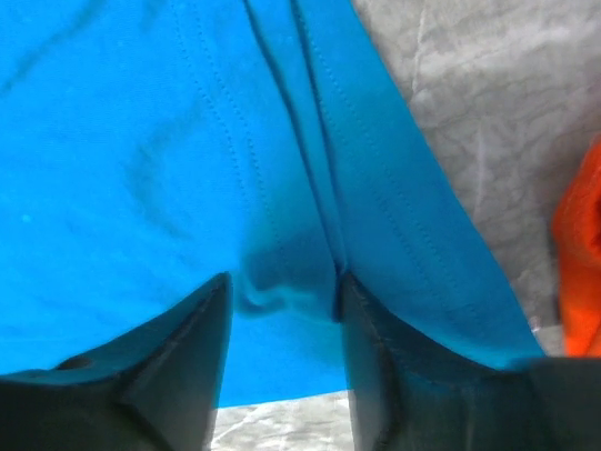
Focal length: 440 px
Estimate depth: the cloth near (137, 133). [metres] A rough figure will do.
approx. 0.15 meters

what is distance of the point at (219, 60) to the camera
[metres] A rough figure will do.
approx. 0.13 meters

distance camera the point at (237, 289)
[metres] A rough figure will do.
approx. 0.17 meters

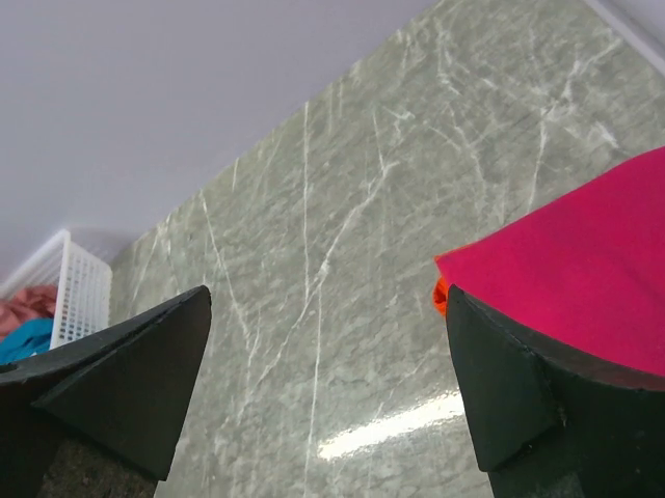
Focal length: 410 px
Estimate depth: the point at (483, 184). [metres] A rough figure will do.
approx. 0.40 meters

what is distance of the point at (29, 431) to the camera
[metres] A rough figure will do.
approx. 0.06 meters

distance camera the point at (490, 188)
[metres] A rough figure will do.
approx. 0.40 meters

